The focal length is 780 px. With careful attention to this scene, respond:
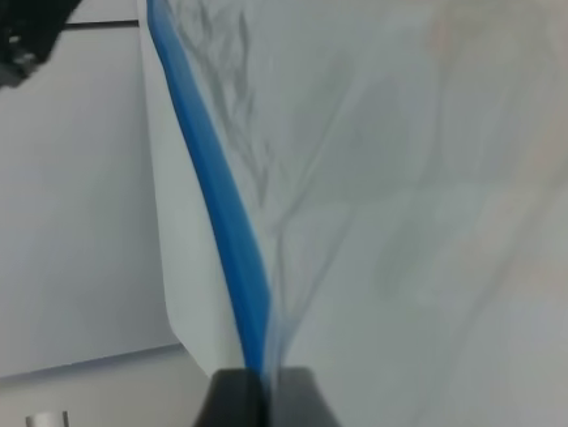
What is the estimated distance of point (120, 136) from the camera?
2.638ft

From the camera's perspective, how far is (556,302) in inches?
11.51

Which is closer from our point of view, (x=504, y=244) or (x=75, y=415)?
(x=504, y=244)

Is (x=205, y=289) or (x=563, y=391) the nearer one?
(x=563, y=391)

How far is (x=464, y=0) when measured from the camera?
329 millimetres

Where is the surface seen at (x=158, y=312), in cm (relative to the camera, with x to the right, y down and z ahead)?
(-14.4, 11.4, 89.4)

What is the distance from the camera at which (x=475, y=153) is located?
1.066 feet

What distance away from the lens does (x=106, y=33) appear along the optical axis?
76.2 centimetres

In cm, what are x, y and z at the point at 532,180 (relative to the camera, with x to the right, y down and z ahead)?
(9.2, -1.2, 30.2)

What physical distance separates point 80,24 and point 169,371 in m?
0.83

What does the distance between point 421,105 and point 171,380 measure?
3.869ft

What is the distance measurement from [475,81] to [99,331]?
647 mm

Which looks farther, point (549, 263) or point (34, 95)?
point (34, 95)

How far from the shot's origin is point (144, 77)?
79.4 cm

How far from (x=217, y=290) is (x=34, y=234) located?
23.2 cm

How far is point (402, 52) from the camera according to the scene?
1.182 ft

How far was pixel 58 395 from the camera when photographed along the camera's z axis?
4.520ft
